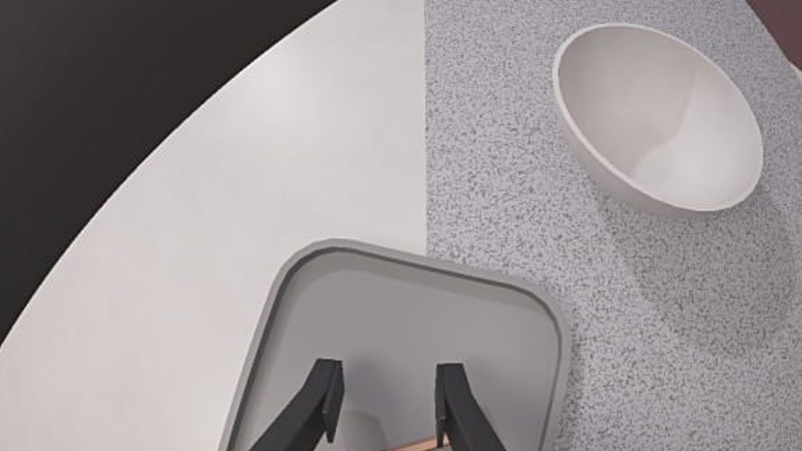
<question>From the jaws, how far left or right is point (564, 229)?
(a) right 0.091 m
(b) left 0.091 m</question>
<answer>(a)</answer>
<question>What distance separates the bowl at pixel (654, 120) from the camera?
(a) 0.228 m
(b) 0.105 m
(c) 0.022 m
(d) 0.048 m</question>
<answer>(a)</answer>
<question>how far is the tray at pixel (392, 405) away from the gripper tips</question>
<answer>0.017 m</answer>
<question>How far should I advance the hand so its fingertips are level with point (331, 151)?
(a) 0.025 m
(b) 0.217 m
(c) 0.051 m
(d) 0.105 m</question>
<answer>(d)</answer>
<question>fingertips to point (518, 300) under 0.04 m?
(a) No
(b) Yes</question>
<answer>(a)</answer>
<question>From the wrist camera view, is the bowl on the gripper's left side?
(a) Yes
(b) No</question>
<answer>(b)</answer>
